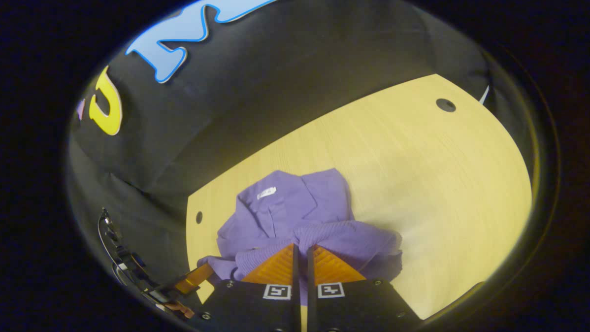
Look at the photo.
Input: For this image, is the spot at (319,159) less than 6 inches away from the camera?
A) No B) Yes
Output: A) No
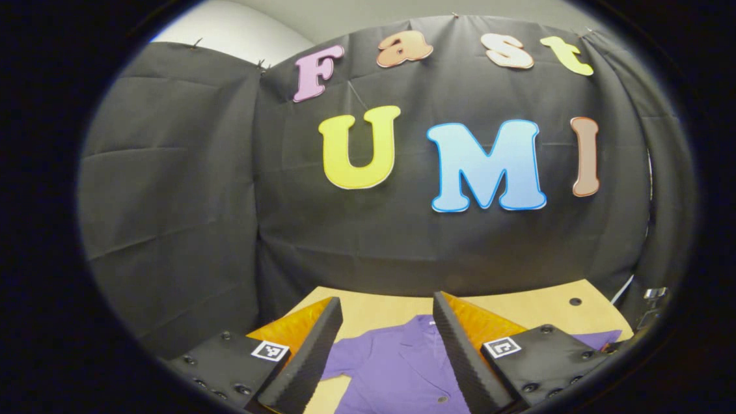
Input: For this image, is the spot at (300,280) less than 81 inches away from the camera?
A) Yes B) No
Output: A) Yes
